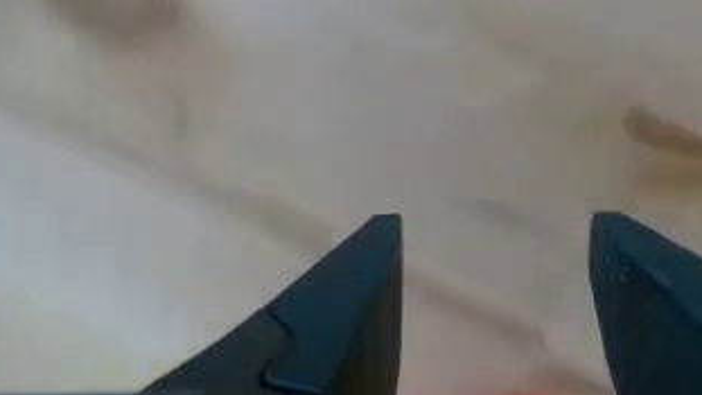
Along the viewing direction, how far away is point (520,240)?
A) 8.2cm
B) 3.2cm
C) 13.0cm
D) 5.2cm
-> C)
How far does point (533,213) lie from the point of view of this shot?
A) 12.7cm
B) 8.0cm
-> A)
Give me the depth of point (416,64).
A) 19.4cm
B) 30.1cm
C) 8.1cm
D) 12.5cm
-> D)
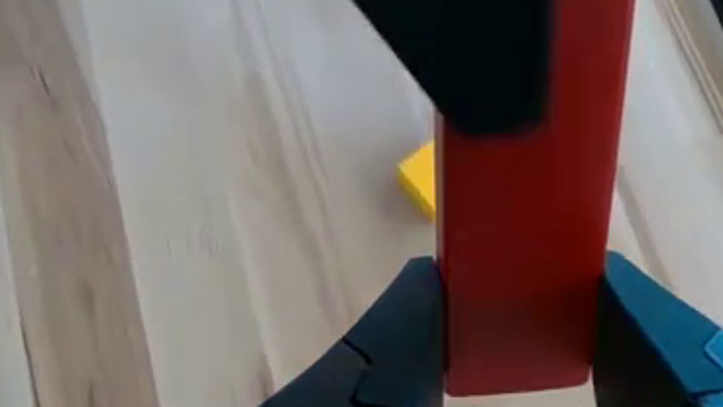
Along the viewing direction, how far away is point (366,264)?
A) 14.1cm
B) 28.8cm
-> B)
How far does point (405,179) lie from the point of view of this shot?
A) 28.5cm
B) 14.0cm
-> A)
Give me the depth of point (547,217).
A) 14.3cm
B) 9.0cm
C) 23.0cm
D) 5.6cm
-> B)
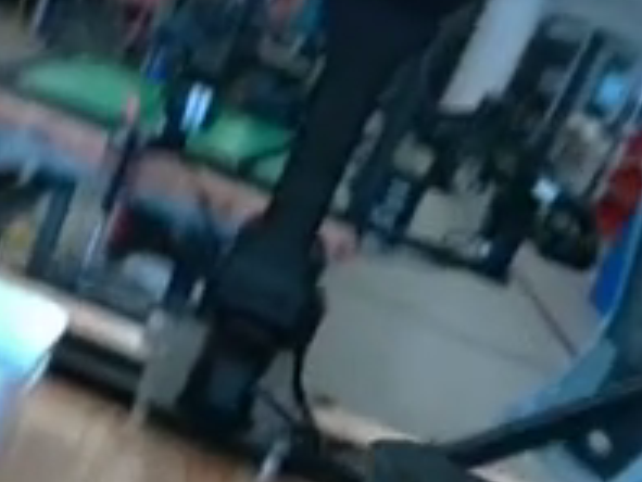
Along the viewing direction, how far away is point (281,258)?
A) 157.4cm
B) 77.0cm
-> B)
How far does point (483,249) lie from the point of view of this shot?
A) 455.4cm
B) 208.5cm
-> B)
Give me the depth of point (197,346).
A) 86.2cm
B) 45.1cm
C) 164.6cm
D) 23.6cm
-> A)
